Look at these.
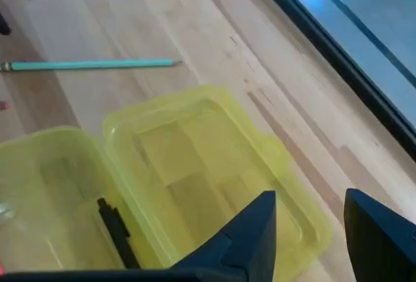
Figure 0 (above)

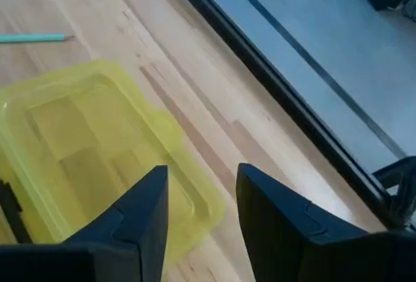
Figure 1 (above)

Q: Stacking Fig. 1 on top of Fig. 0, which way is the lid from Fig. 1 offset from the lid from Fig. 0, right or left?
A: left
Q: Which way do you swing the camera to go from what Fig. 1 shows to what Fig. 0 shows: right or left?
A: left
